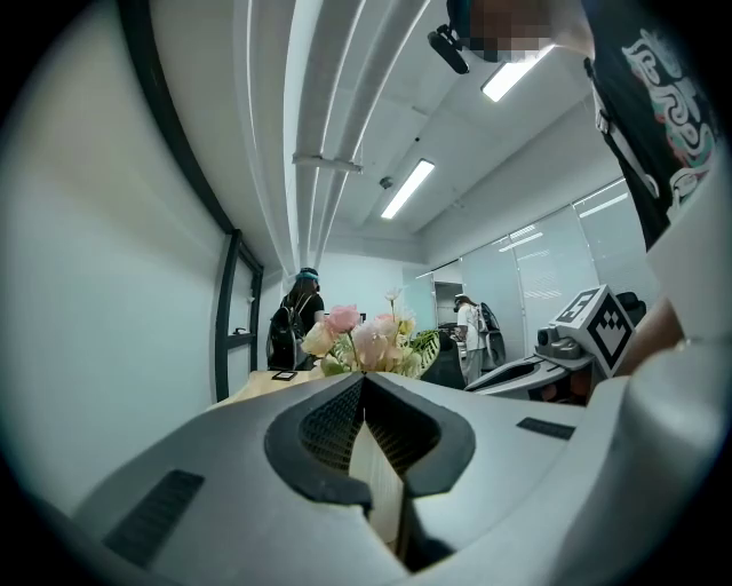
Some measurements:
> is pixel [463, 260] behind pixel [482, 218] depth-wise
Yes or no?
yes
> how far away is pixel [423, 224] from the camera in this shot
Round it.
4.1 meters
> Find the depth of pixel [255, 190]. Round it.
0.8 meters
> is pixel [232, 244] behind pixel [328, 302] depth-wise
Yes or no?
no
> How far does pixel [232, 244] sit from pixel [463, 260]? Round it.
3.8 meters
> depth from camera for pixel [406, 179]
Round it.
2.0 meters
> What is the direct line distance between pixel [482, 218] and pixel [255, 190]? Round it.
3.5 meters
